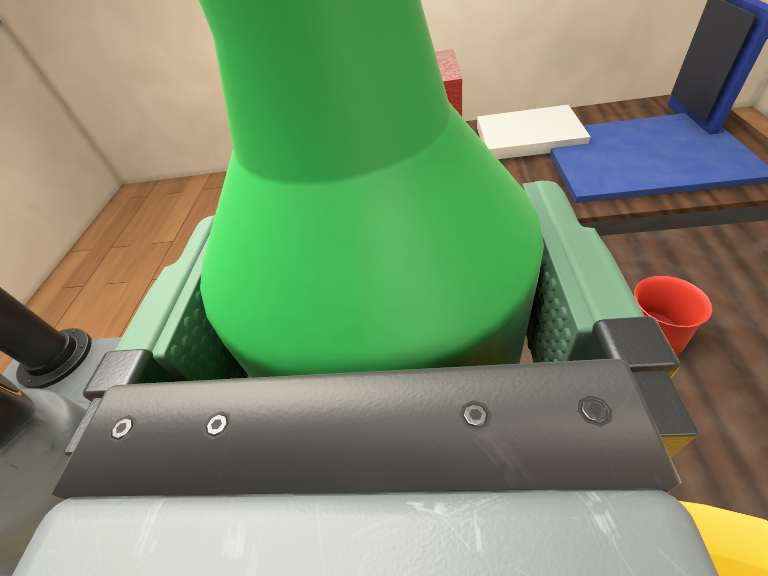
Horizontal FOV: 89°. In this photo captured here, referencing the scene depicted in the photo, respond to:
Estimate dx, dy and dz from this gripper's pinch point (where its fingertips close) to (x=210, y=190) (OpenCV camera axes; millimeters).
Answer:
(-1125, -619, 2394)

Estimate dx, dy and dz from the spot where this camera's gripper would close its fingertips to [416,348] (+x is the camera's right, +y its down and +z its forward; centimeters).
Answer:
(0.8, 2.6, -5.7)

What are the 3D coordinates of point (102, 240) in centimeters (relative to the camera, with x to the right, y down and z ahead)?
(-167.8, -28.3, 231.8)

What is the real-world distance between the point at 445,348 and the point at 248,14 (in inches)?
2.44

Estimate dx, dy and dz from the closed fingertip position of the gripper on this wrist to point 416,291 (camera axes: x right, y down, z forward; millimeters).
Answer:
(8, 15, -59)

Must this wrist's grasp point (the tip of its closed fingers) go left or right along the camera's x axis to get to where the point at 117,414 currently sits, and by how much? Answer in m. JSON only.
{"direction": "left", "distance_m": 0.046}

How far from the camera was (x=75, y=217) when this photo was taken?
2.358 meters

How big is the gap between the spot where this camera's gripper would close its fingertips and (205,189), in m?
2.751

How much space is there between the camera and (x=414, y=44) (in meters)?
0.063

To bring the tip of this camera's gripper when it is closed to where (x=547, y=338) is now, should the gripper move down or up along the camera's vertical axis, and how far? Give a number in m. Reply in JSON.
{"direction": "down", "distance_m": 0.027}

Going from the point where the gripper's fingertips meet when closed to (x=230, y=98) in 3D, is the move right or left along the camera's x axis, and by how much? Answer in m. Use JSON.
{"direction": "left", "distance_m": 0.025}

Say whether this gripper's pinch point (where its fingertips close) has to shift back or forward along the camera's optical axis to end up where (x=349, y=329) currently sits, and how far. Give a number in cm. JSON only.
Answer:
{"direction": "back", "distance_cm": 5.8}

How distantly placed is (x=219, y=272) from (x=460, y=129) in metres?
0.059

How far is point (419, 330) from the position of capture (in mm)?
73

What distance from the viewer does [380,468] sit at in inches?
2.28

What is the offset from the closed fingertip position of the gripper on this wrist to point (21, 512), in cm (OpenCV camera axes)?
(-28.4, 19.1, 17.6)

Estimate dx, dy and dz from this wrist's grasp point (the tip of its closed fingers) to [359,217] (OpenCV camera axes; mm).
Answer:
(-3, 2, -62)

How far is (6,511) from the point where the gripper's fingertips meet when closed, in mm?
386

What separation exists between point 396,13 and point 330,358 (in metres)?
0.058

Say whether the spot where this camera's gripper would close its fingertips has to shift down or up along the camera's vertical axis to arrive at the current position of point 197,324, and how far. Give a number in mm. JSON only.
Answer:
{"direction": "down", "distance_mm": 24}
